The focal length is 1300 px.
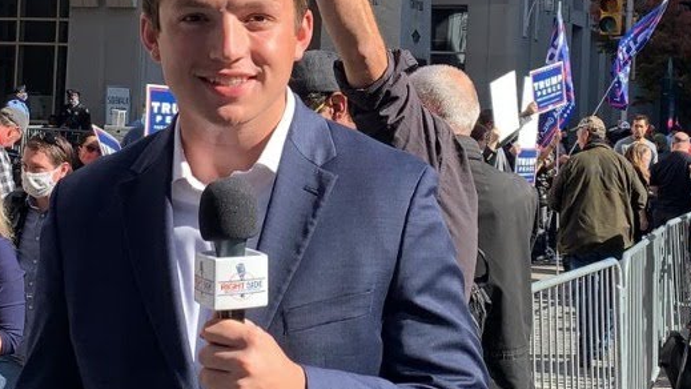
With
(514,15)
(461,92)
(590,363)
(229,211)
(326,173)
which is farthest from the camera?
(514,15)

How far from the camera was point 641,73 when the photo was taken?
1390 inches

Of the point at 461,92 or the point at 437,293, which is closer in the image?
the point at 437,293

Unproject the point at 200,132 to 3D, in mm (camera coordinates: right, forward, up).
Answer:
(-227, 2041, 98)

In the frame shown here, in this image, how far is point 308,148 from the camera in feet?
6.56

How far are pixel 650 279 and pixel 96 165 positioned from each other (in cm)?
664

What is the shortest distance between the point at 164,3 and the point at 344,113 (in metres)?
2.05

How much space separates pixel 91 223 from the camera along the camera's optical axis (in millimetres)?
2036

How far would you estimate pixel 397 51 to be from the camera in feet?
12.7

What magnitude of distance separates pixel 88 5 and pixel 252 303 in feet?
82.5

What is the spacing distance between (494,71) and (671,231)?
21.5 m

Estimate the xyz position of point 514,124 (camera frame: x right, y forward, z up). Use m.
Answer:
(1.21, 9.25, 0.50)

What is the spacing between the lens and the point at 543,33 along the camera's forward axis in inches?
1261

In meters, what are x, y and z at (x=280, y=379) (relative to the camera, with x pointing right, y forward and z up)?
(-0.08, 1.71, -0.24)

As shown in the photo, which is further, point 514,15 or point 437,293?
point 514,15

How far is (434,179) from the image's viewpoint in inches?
83.0

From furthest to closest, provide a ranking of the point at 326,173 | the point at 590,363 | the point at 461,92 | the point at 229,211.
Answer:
the point at 590,363
the point at 461,92
the point at 326,173
the point at 229,211

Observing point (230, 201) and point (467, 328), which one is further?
point (467, 328)

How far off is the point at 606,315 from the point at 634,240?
5042mm

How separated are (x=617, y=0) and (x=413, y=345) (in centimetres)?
1408

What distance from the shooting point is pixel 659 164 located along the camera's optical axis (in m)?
14.6

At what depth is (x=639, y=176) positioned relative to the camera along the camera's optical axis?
12.5 meters

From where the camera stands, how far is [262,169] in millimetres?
2003
